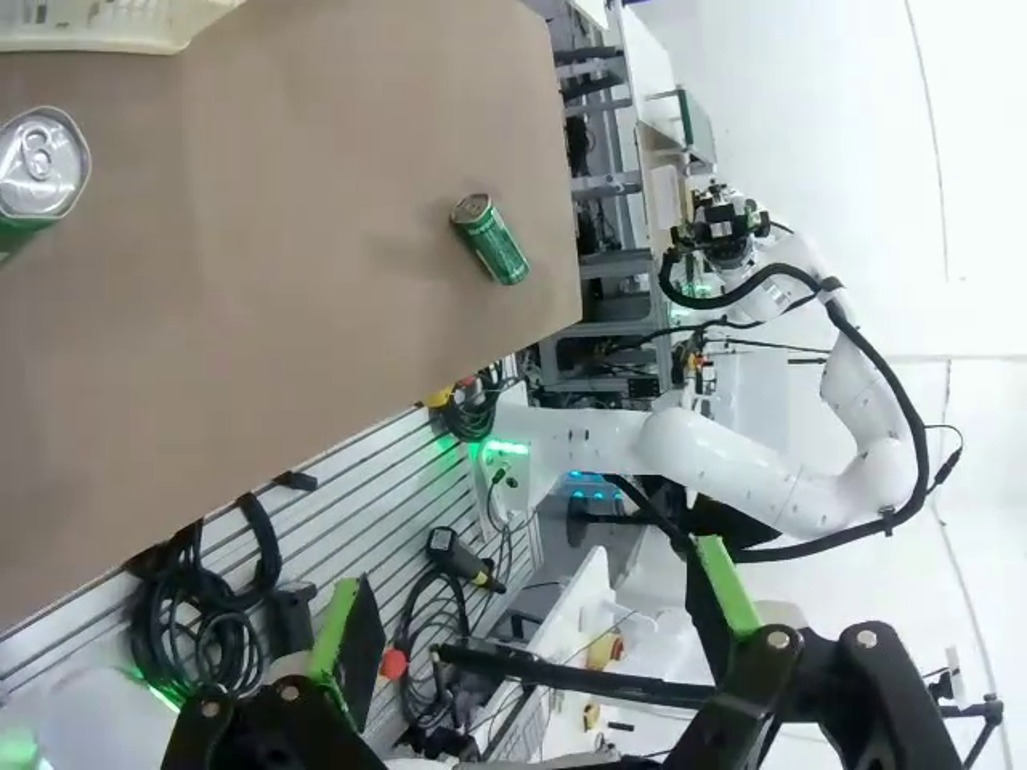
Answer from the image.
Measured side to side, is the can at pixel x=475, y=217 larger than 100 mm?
no

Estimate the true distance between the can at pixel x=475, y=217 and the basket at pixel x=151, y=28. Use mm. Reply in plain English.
Best guess: 445 mm.

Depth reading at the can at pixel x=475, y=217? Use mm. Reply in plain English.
676 mm from the camera.

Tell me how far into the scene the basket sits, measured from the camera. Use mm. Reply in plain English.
Maybe 276 mm.

